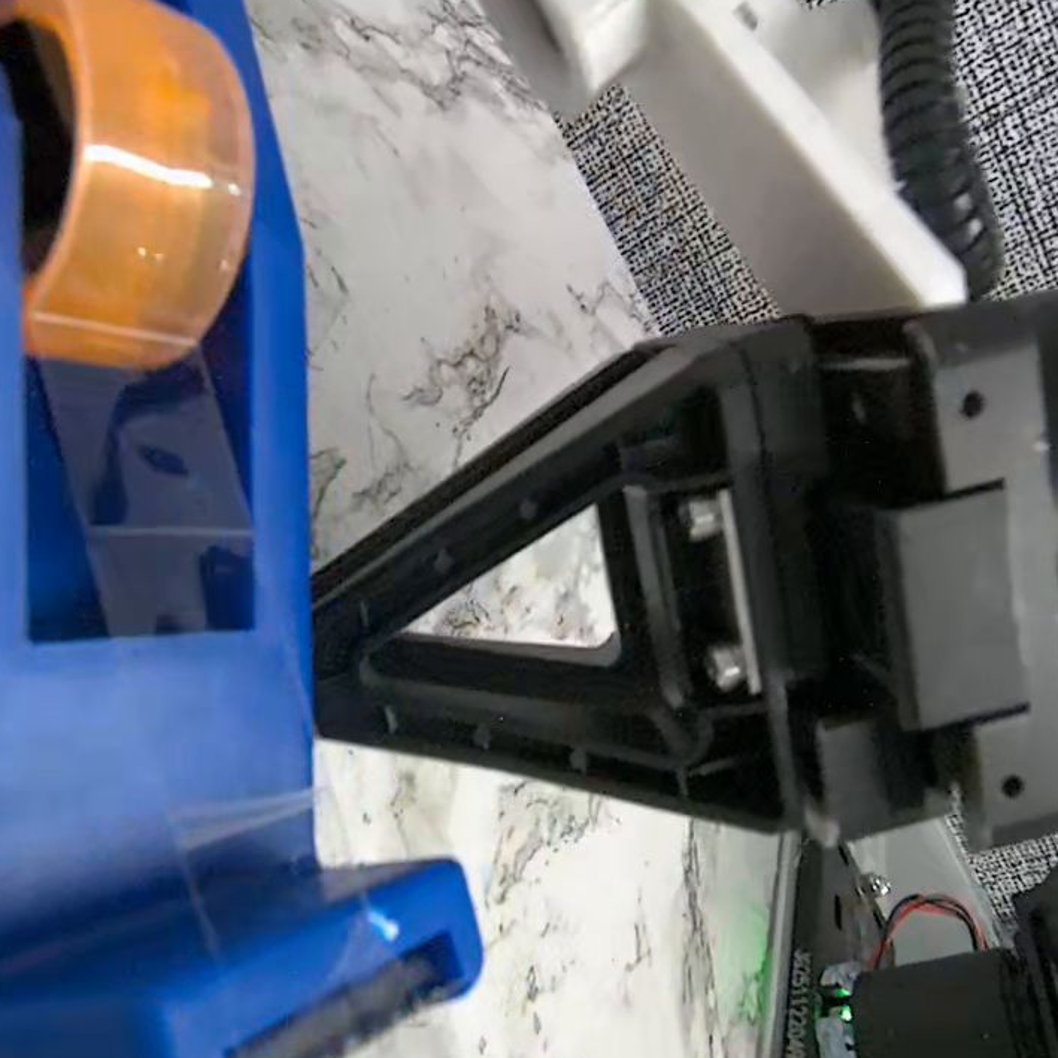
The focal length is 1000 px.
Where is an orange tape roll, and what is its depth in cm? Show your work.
Location: (120, 76)
Edges: (22, 158), (251, 125)
Size in the image = √((251 - 22)² + (158 - 125)²) = 231 px
Real size ≈ 2.0 cm
Depth = focal length × real size / size in the image = 1000 × 2.0 / 231 = 8.7 cm
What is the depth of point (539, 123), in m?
0.452
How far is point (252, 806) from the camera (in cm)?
10.2
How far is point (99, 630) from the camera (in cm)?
9.5
